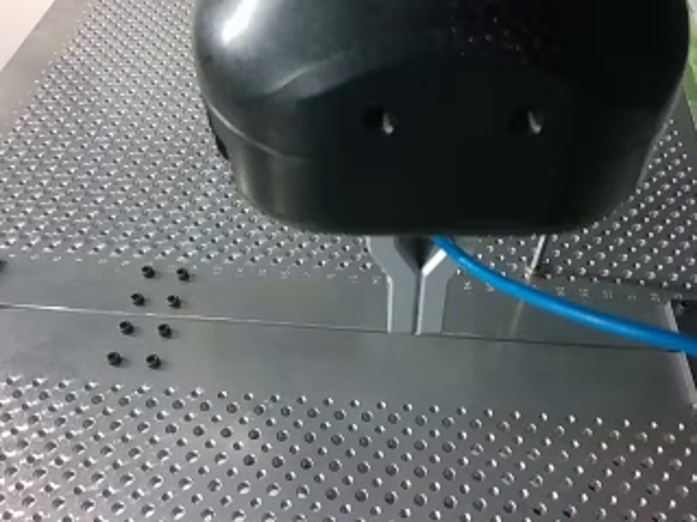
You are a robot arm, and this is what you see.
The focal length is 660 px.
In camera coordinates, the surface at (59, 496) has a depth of 17.5 in.
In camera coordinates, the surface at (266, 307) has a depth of 21.9 in.
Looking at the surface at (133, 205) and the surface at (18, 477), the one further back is the surface at (133, 205).
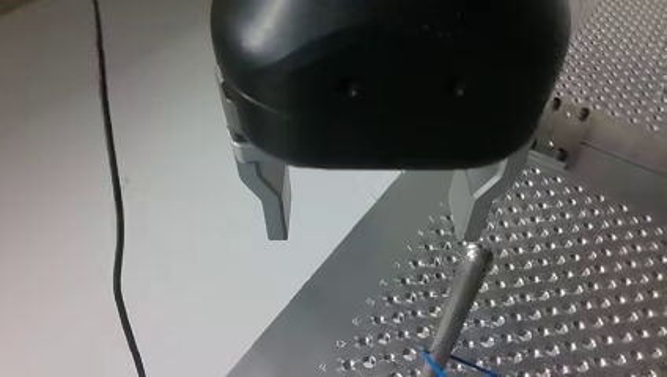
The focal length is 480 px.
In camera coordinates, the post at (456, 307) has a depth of 8.6 in.
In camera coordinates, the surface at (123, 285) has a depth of 14.7 in.
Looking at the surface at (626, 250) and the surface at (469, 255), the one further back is the surface at (626, 250).
